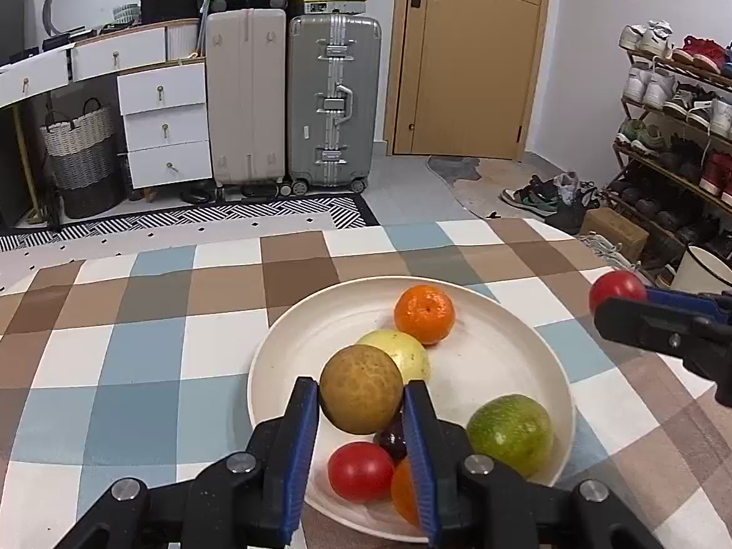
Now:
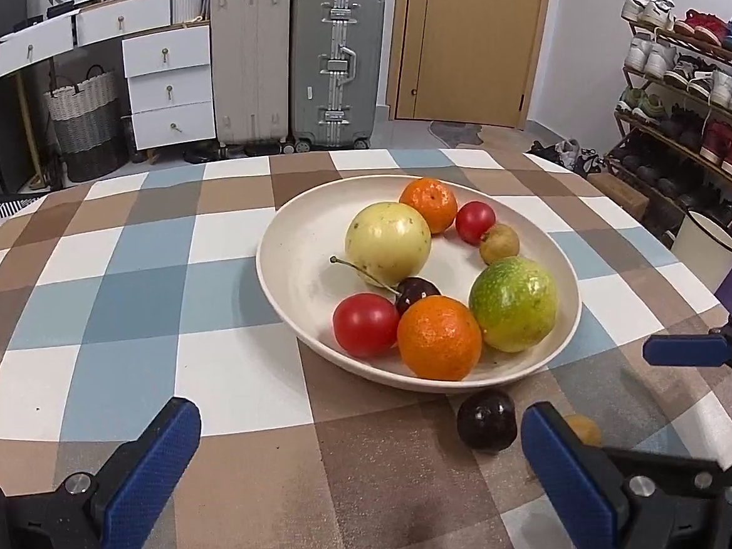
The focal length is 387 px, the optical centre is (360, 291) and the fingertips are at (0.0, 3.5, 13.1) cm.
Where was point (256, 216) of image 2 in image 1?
[247, 319]
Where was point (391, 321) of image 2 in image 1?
[385, 473]
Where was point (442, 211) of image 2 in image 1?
[439, 323]
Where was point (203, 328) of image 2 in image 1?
[200, 457]
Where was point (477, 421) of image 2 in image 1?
out of view
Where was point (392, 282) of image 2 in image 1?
[387, 420]
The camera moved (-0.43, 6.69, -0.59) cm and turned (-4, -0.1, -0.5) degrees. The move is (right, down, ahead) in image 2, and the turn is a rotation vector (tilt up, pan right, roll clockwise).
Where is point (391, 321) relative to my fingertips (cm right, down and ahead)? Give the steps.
Same point in image 1: (385, 473)
Lens distortion: too large to triangulate
Depth ≈ 20.2 cm
Right of the camera = (x - centre x) × depth / focal length = (391 - 360) × 20.2 / 387 = 1.6 cm
Down from the camera = (y - centre y) × depth / focal length = (321 - 291) × 20.2 / 387 = 1.6 cm
Offset = (right, down, depth) - fingertips = (1.6, 1.6, 20.2) - (0.0, 3.5, 13.1) = (1.6, -1.9, 7.1) cm
Between the fingers? no
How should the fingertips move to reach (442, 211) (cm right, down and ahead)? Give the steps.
Same point in image 1: (439, 323)
Lens distortion: small
Corrected for the turn = (439, 323) rotated by (4, 0.1, 0.5) degrees = (439, 297)
Parallax in y = 297 - 211 = 86 px
Pixels from centre = 297 - 291 = 6 px
Depth = (focal length × move down - pixels from centre × move ahead) / parallax = (387 × 6.69 - 6 × (-0.59)) / 86 = (2589.03 - (-3.54)) / 86 = 2592.57 / 86 = 30.1 cm
Right of the camera ≈ 6.6 cm
Down from the camera ≈ -6.4 cm
Offset = (right, down, depth) - fingertips = (6.6, -6.4, 30.1) - (0.0, 3.5, 13.1) = (6.6, -9.9, 17.0) cm
Between the fingers? no
